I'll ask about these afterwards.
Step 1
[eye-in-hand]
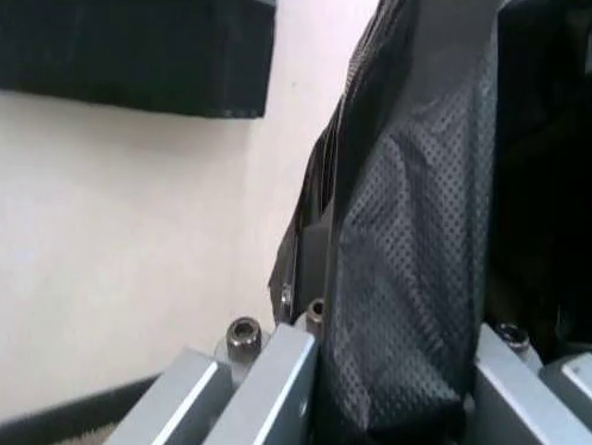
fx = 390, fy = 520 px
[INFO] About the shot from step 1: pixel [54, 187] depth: 18.0 inches
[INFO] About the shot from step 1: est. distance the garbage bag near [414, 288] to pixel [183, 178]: 20.0 inches
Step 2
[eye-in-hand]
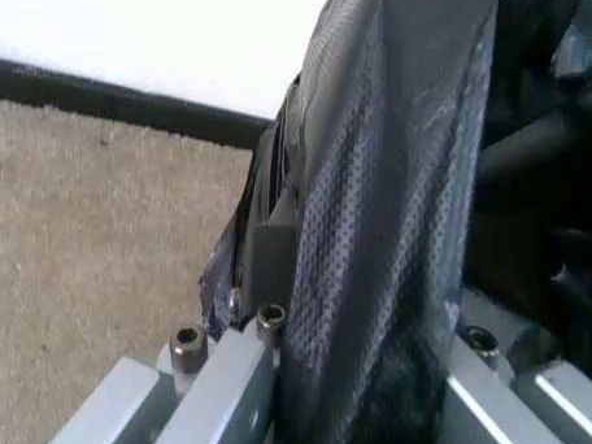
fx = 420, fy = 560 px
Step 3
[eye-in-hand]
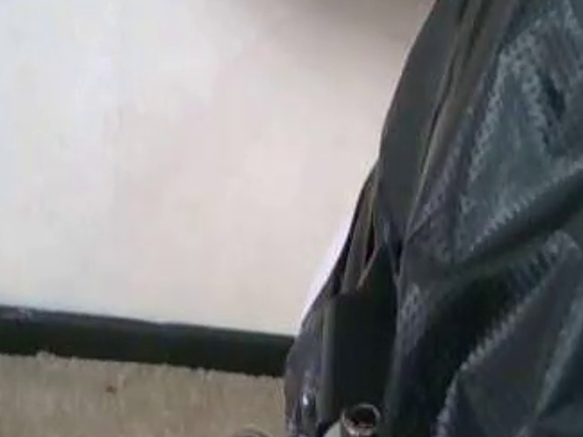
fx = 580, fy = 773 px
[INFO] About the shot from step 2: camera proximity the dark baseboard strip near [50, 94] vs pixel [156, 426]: pixel [156, 426]
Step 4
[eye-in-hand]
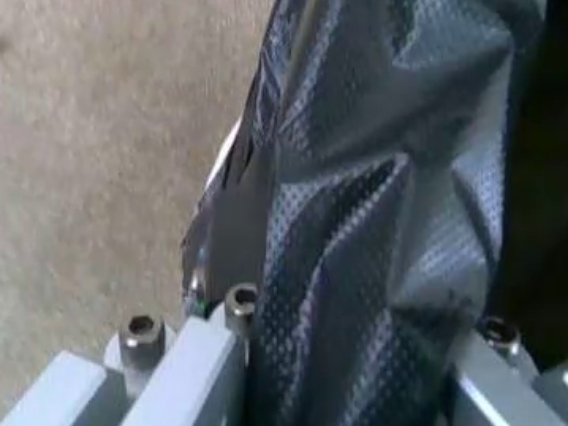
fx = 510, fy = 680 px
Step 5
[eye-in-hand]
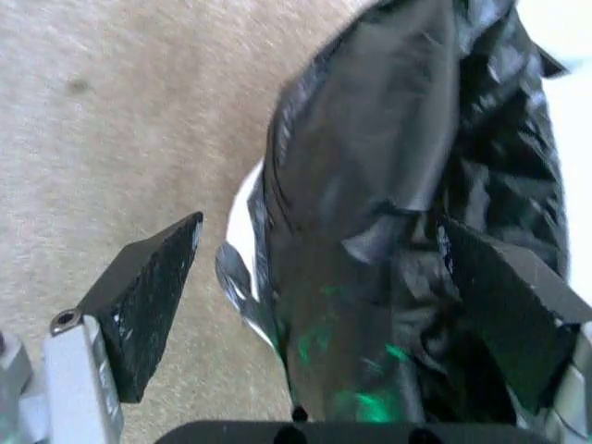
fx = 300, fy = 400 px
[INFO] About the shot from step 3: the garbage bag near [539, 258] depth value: 2.7 inches
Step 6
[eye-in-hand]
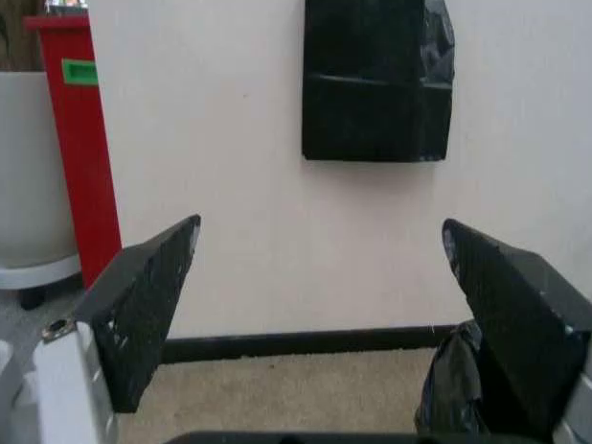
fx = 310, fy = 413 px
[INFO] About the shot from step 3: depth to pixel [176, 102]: 20.8 inches
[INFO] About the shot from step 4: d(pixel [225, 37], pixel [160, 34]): 2.3 inches
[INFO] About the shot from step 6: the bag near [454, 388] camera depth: 15.1 inches
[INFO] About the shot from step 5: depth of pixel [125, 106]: 13.4 inches
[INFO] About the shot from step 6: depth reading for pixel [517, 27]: 25.1 inches
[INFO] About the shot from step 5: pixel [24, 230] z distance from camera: 11.5 inches
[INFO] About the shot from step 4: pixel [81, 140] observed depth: 15.0 inches
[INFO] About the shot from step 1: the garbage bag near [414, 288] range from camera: 2.8 inches
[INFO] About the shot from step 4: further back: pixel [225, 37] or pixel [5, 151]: pixel [225, 37]
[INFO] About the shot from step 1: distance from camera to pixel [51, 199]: 18.1 inches
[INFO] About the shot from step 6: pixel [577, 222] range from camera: 31.5 inches
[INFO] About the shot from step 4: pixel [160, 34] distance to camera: 16.2 inches
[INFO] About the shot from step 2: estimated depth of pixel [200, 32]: 19.3 inches
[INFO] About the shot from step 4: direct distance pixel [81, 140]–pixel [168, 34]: 3.9 inches
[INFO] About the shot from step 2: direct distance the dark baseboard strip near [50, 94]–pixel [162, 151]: 6.0 inches
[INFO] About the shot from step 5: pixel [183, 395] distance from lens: 13.9 inches
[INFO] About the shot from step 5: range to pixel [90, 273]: 12.4 inches
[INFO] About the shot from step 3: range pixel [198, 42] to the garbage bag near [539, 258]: 18.0 inches
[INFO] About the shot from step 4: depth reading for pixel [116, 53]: 15.6 inches
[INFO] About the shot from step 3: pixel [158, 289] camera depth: 25.2 inches
